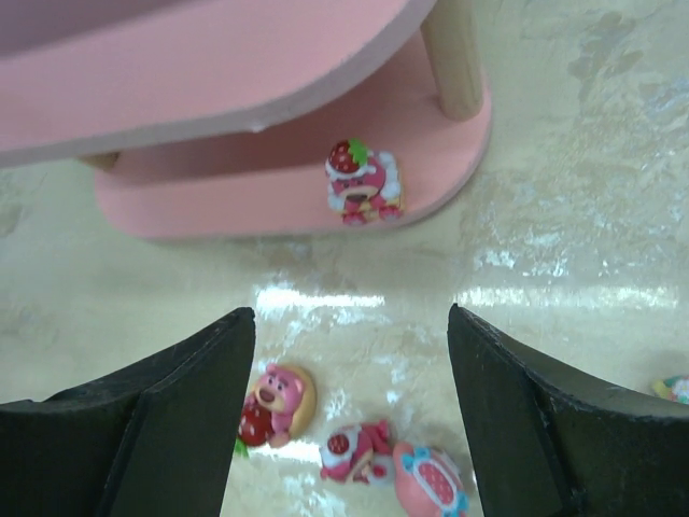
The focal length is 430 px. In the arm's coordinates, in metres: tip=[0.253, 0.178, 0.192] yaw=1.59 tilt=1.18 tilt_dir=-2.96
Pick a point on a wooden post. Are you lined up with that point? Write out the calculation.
Wooden post: at (448, 29)
Going straight down, the gripper lands at: (442, 352)
Gap right in the picture ≈ 0.036 m
Gap up in the picture ≈ 0.154 m
Picture right, in the arm's axes = (cos(yaw), sin(yaw)) = (cos(1.59), sin(1.59)) = (-0.019, 1.000)
Picture up, in the arm's axes = (-sin(yaw), cos(yaw)) = (-1.000, -0.019)
Move = gap right * picture right + gap up * picture up = 0.036 * (-0.019, 1.000) + 0.154 * (-1.000, -0.019) = (-0.155, 0.033) m
New position = tip + move = (0.253, 0.178) + (-0.155, 0.033) = (0.098, 0.211) m
Distance to move = sqrt((-0.155)^2 + 0.033^2) = 0.158 m
Lined up (within 0.02 m)? 0.158 >= 0.02, so no
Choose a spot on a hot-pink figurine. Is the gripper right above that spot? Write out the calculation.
Hot-pink figurine: at (357, 451)
Going straight down, the gripper lands at: (442, 352)
Gap right in the picture ≈ -0.047 m
Gap up in the picture ≈ -0.064 m
Picture right, in the arm's axes = (cos(yaw), sin(yaw)) = (cos(1.59), sin(1.59)) = (-0.019, 1.000)
Picture up, in the arm's axes = (-sin(yaw), cos(yaw)) = (-1.000, -0.019)
Move = gap right * picture right + gap up * picture up = -0.047 * (-0.019, 1.000) + (-0.064) * (-1.000, -0.019) = (0.065, -0.046) m
New position = tip + move = (0.253, 0.178) + (0.065, -0.046) = (0.318, 0.132) m
Distance to move = sqrt(0.065^2 + (-0.046)^2) = 0.080 m
Lined up (within 0.02 m)? 0.080 >= 0.02, so no
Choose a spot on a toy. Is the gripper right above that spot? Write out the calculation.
Toy: at (364, 187)
Going straight down, the gripper lands at: (442, 352)
Gap right in the picture ≈ -0.031 m
Gap up in the picture ≈ 0.101 m
Picture right, in the arm's axes = (cos(yaw), sin(yaw)) = (cos(1.59), sin(1.59)) = (-0.019, 1.000)
Picture up, in the arm's axes = (-sin(yaw), cos(yaw)) = (-1.000, -0.019)
Move = gap right * picture right + gap up * picture up = -0.031 * (-0.019, 1.000) + 0.101 * (-1.000, -0.019) = (-0.100, -0.033) m
New position = tip + move = (0.253, 0.178) + (-0.100, -0.033) = (0.153, 0.145) m
Distance to move = sqrt((-0.100)^2 + (-0.033)^2) = 0.105 m
Lined up (within 0.02 m)? 0.105 >= 0.02, so no
